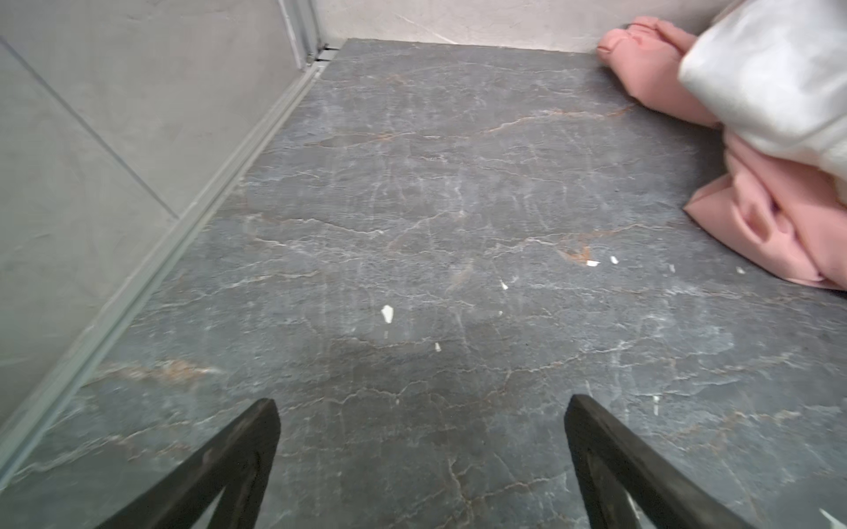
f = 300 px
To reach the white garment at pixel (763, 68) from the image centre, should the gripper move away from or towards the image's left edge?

Away from.

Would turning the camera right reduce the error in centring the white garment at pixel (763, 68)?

Yes.

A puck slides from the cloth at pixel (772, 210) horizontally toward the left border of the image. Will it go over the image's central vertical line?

Yes.

